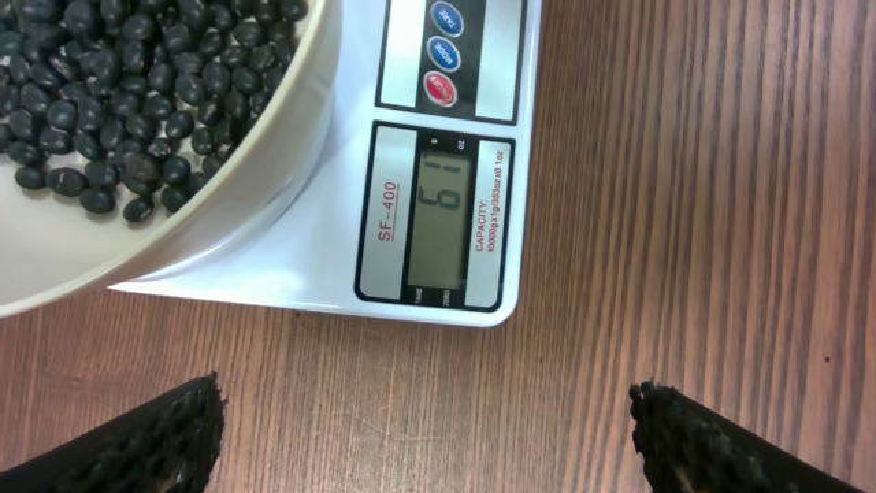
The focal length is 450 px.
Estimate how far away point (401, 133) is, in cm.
16.7
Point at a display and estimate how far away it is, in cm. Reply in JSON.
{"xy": [445, 169], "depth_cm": 16.8}
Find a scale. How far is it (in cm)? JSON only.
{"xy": [393, 241], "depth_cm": 16.5}
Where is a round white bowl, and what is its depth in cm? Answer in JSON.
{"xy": [71, 252], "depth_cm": 13.6}
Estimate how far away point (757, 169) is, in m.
0.186
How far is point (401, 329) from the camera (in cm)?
18.2
